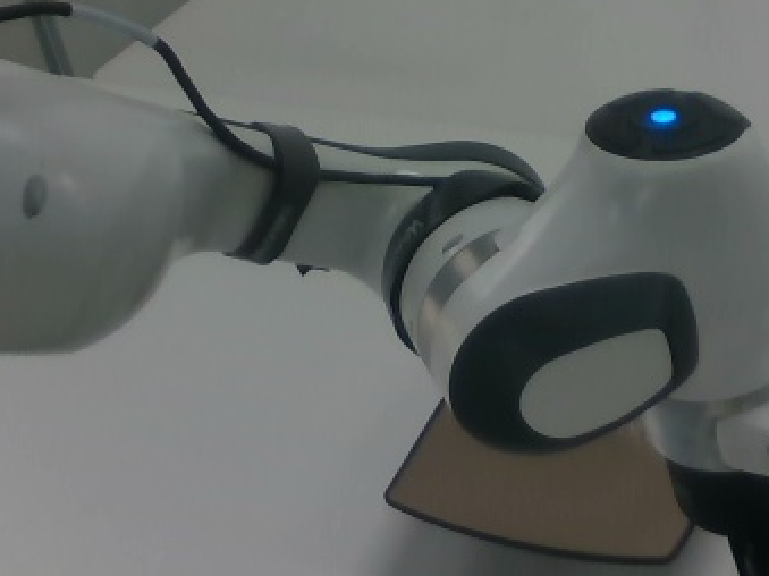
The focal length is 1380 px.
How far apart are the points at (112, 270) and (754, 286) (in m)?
0.279
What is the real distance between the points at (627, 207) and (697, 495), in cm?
18.8
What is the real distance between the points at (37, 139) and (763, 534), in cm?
41.3
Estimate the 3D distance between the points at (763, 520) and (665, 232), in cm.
18.8
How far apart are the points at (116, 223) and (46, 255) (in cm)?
2.8
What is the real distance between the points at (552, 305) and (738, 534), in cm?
19.7
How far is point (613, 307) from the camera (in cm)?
57.9
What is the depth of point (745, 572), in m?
0.717
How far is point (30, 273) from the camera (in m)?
0.482
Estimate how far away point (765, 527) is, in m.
0.684
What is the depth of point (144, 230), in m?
0.508
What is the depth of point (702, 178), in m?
0.575
